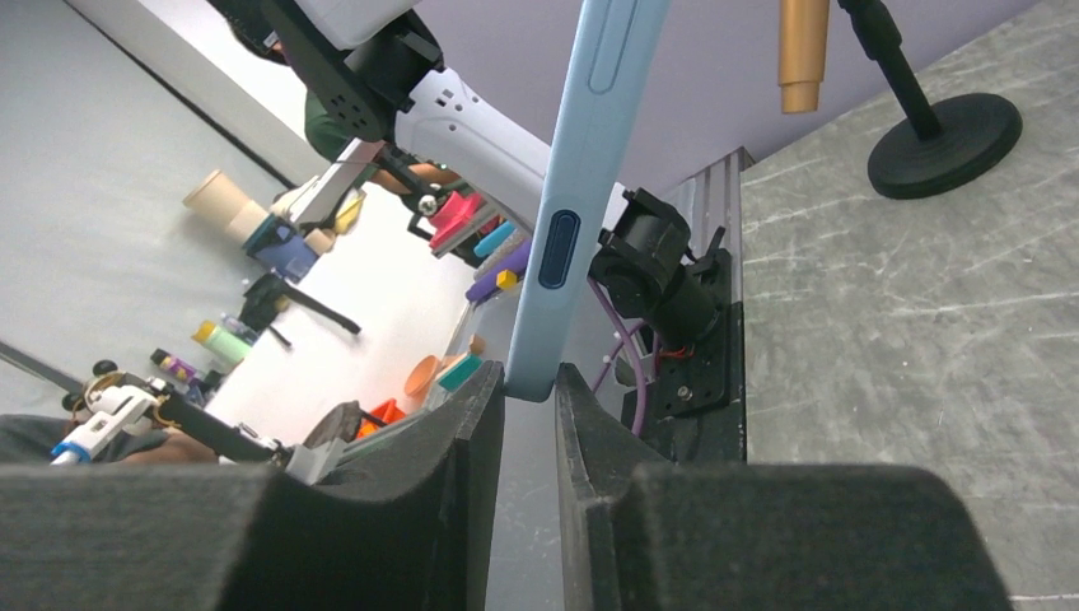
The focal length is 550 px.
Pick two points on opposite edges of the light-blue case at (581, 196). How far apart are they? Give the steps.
Real size ≈ 1.2 cm
Edge pixels: (543, 185), (605, 203)
Apparent size = √((605 - 543)² + (203 - 185)²) = 65 px
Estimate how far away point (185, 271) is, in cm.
254.8
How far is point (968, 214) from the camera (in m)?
0.407
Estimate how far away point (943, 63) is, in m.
0.540
